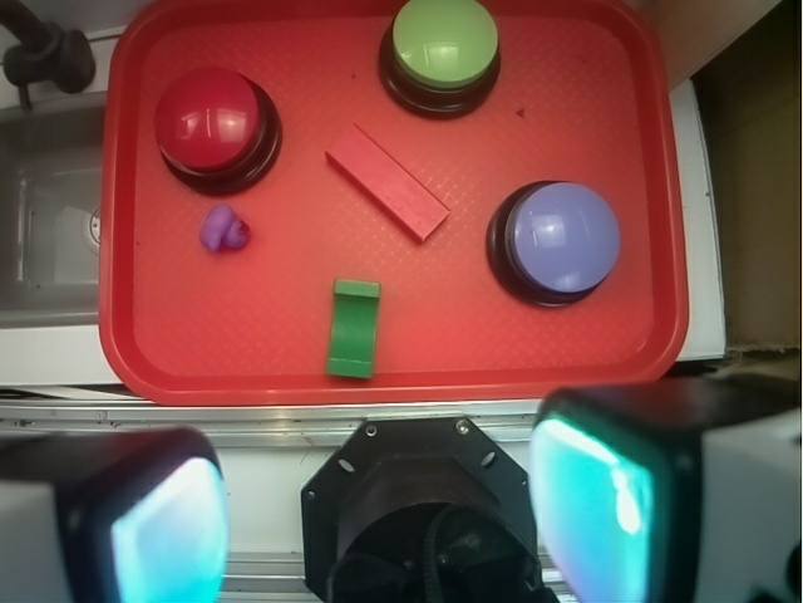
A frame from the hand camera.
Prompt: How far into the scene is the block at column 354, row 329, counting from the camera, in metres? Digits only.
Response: 0.274

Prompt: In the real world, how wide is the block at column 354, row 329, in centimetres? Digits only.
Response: 3.0

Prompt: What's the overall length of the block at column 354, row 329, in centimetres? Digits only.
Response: 6.1

